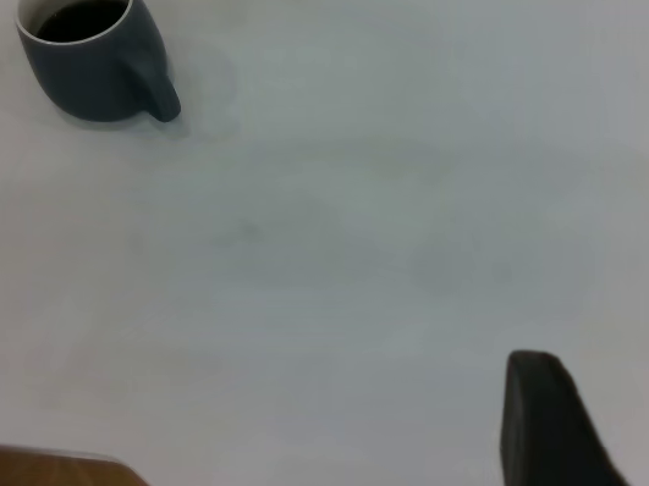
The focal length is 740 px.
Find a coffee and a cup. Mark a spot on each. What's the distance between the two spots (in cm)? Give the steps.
Coffee: at (80, 21), depth ≈ 54.5 cm
Cup: at (106, 76), depth ≈ 52.8 cm
Difference across the image ≈ 4.9 cm
Depth difference = 54.5 − 52.8 = 1.7 cm
Total distance = √(difference across the image² + depth difference²) = √(4.9² + 1.7²) = 5.2 cm
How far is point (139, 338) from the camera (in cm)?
49.2
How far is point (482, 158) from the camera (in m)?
0.561
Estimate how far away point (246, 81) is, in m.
0.597
